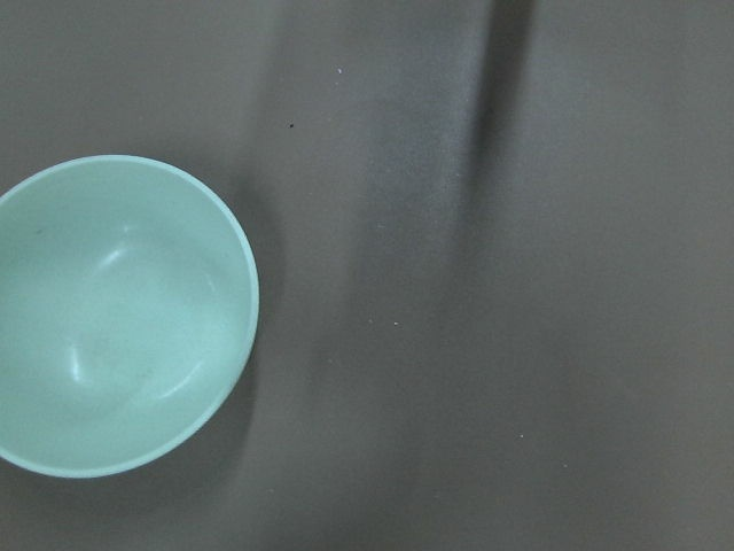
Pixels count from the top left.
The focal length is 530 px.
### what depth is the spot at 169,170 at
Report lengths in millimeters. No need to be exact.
233 millimetres.

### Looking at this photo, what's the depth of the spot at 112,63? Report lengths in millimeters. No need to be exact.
305 millimetres.

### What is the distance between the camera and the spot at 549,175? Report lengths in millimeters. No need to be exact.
287 millimetres.

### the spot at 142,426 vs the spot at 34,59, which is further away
The spot at 34,59.

